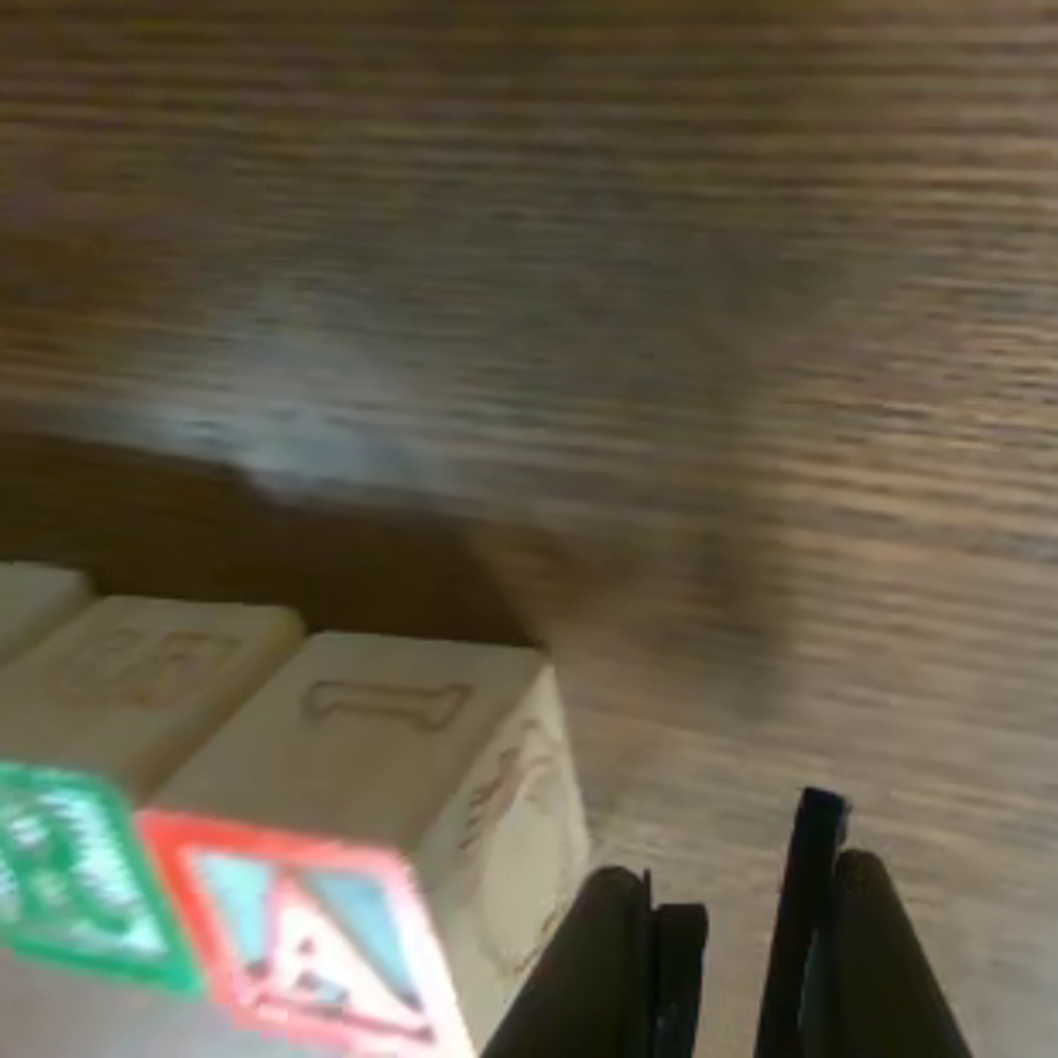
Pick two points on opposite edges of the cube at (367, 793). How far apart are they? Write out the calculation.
Real size ~ 4.1 cm
Edges: (345, 1051), (381, 638)
Apparent size = sqrt((381 - 345)**2 + (1051 - 638)**2) = 415 px
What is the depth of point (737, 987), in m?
0.134
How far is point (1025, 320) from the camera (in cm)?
8.6
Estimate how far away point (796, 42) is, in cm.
8.1
